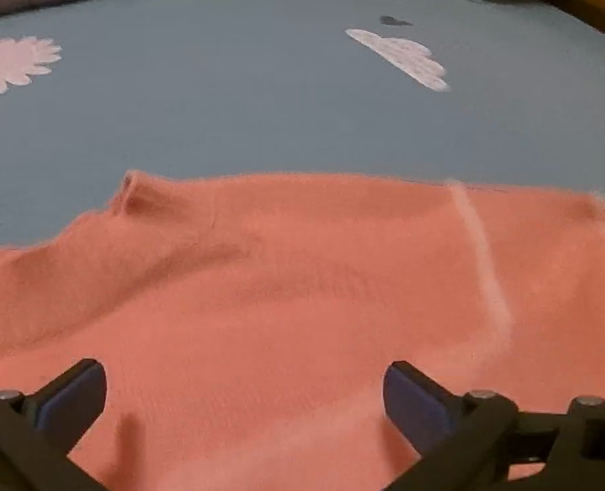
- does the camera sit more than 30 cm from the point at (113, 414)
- No.
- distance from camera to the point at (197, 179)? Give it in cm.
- 27.3 cm.
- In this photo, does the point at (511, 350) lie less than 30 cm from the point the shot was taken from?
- Yes.
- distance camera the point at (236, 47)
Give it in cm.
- 42.0 cm.
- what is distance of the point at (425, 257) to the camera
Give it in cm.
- 23.1 cm.
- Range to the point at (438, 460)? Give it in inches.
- 2.9 in.
